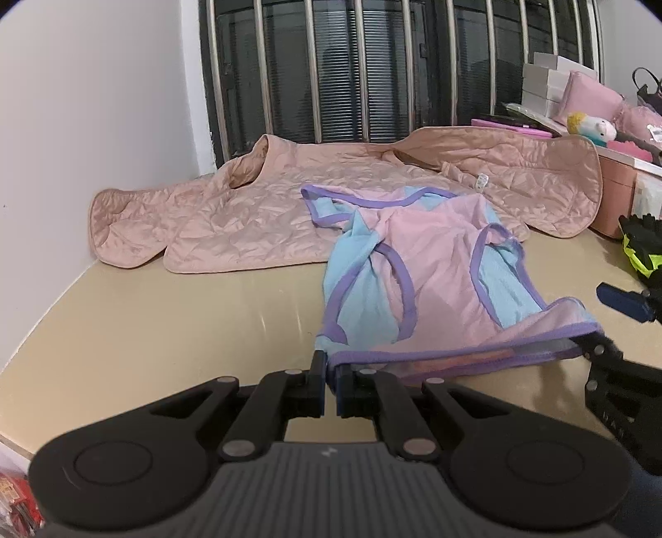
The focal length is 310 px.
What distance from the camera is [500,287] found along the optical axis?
0.27 m

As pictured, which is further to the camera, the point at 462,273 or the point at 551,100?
the point at 551,100

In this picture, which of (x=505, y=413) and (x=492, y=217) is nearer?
(x=505, y=413)

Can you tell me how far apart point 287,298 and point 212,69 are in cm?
76.7

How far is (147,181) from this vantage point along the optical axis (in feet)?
1.97

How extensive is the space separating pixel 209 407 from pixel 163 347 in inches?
8.21

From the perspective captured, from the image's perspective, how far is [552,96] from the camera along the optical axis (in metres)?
0.53

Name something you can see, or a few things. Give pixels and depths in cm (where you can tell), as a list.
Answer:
- soft toy (591, 126)
- quilted pink jacket (256, 206): 49.4 cm
- barred window (355, 70)
- pink box (616, 194)
- beige counter (165, 322): 27.5 cm

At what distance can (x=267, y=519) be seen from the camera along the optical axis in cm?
4.0

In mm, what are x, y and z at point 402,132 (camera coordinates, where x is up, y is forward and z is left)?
(445, 825, -214)

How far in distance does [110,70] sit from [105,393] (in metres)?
0.61

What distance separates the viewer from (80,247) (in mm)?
386

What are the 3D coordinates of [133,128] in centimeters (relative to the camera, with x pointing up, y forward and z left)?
(33.8, 51.5, 43.5)

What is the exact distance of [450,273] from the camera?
0.30m

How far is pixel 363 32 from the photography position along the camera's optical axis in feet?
2.00

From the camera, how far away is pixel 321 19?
0.64 metres

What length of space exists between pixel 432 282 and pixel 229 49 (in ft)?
2.98

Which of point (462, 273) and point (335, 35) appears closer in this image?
point (462, 273)
